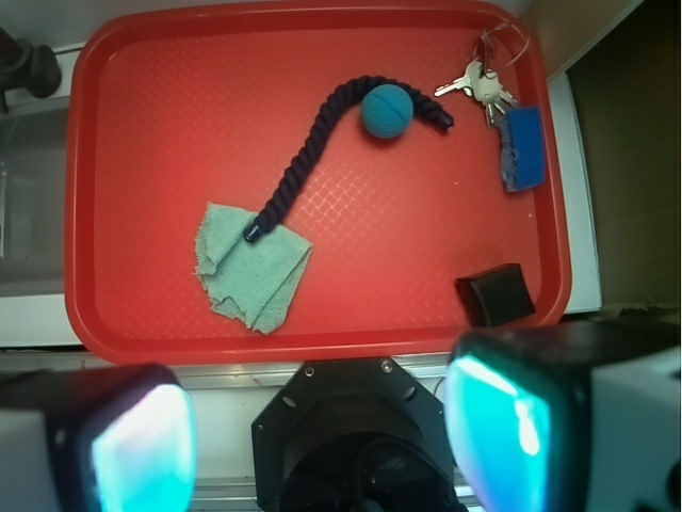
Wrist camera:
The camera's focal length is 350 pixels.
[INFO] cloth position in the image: x=250, y=265
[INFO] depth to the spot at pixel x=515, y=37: 30.0 centimeters
